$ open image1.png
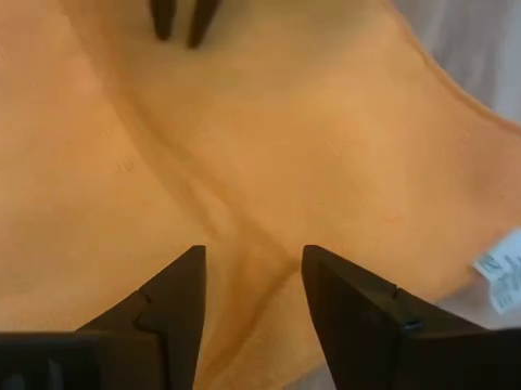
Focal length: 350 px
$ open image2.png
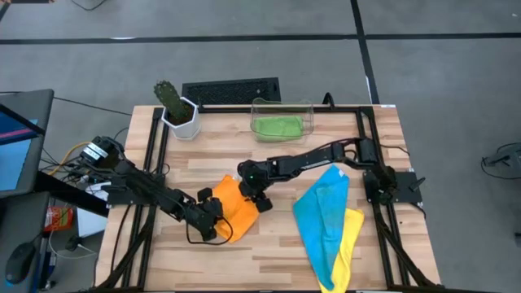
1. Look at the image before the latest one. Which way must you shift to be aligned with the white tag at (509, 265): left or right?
right
